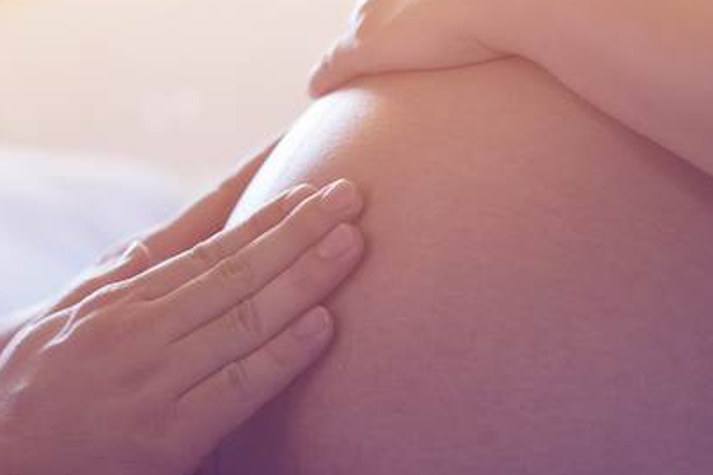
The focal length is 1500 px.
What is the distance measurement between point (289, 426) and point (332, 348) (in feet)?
0.15

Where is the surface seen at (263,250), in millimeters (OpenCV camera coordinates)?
(-47, 7, 762)

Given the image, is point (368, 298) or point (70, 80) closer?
point (368, 298)

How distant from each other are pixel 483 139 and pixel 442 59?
2.4 inches

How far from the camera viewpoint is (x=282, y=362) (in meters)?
0.75

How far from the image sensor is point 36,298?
1.56 m

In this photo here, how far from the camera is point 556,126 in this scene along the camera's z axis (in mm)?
749

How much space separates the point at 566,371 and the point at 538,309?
0.11 feet

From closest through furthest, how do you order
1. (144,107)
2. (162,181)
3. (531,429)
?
(531,429), (162,181), (144,107)

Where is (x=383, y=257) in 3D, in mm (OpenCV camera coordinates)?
(14, 10, 755)

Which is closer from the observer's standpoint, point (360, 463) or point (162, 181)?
point (360, 463)

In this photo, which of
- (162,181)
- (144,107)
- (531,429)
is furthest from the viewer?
(144,107)

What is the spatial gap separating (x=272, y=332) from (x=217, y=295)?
1.5 inches

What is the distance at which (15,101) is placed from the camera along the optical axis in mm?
2174

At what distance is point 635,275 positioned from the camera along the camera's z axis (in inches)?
28.0

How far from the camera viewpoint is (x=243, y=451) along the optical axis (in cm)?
79

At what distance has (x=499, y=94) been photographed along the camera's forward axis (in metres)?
0.77

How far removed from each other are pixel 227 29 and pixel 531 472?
1.70m

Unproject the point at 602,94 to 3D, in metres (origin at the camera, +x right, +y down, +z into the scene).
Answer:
(0.12, -0.07, 0.72)

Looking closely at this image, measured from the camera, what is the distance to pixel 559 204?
729 millimetres

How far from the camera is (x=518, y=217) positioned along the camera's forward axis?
732 mm

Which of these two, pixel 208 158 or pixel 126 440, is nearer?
pixel 126 440

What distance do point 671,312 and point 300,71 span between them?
170 centimetres
